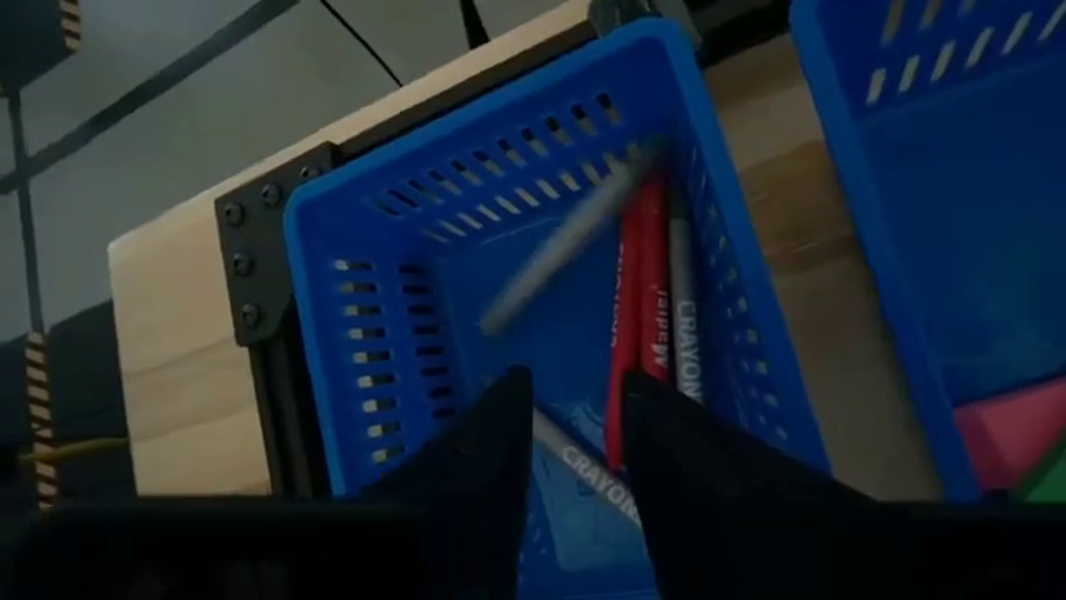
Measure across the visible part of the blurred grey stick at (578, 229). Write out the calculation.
True size ≈ 8.1 cm
Endpoints: (486, 334), (658, 139)
Size in the image = √((658 − 486)² + (334 − 139)²) = 260 px
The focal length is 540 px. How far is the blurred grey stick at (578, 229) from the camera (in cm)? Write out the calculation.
Distance = focal length × true size / size in the image = 540 × 8.1 / 260 = 16.8 cm
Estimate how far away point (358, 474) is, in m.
0.140
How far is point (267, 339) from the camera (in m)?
0.195
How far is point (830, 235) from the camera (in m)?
0.144
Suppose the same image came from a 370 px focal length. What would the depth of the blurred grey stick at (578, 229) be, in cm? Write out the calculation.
Distance = focal length × true size / size in the image = 370 × 8.1 / 260 = 11.5 cm
